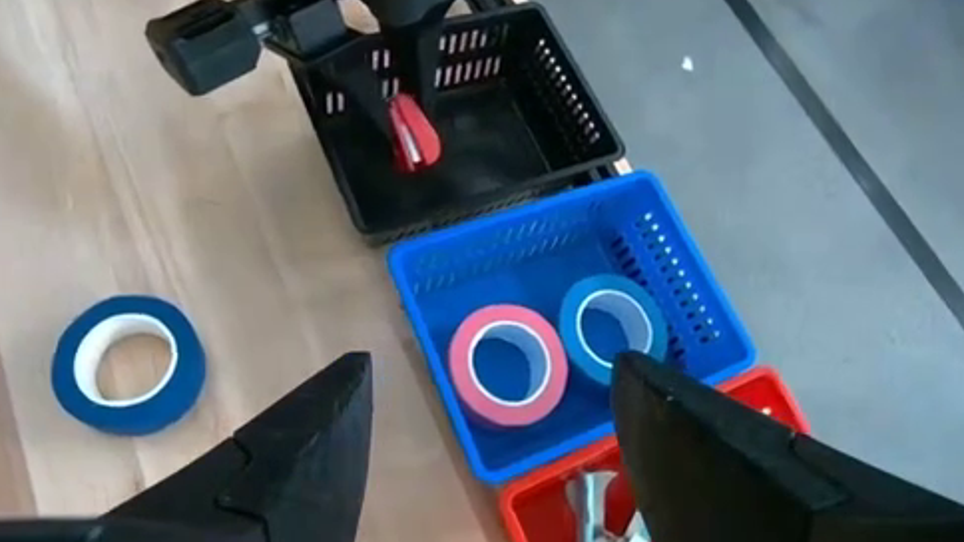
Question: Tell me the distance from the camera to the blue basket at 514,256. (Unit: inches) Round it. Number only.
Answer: 14

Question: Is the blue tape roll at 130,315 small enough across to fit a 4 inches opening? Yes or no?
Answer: yes

